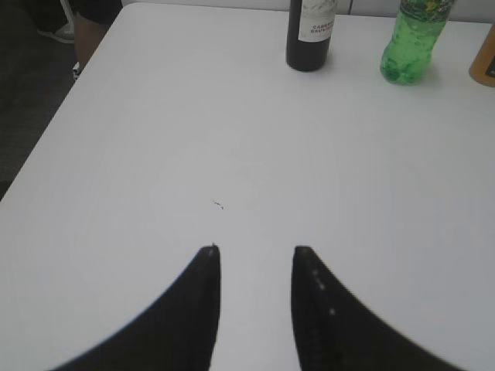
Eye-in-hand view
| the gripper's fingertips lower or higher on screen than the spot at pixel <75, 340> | higher |
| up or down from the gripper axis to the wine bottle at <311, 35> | up |
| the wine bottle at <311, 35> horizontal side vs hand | right |
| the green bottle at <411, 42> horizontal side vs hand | right |
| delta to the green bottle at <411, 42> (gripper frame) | right: 19.0 cm; up: 6.0 cm; forward: 38.5 cm |
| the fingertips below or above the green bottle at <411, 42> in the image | below |
